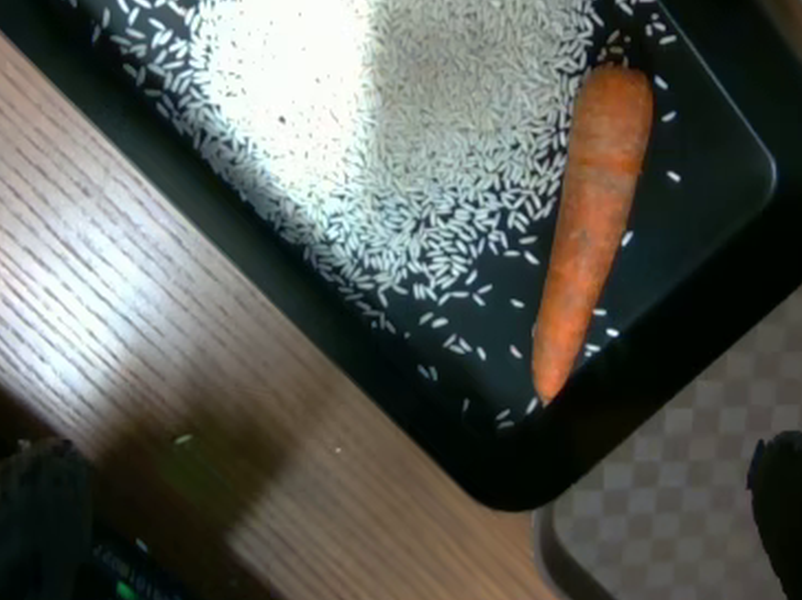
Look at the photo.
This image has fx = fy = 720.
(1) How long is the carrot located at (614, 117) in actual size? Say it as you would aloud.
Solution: Twelve centimetres
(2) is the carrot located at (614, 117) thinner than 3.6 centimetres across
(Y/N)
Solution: Y
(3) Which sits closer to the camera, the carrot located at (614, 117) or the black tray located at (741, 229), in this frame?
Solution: The carrot
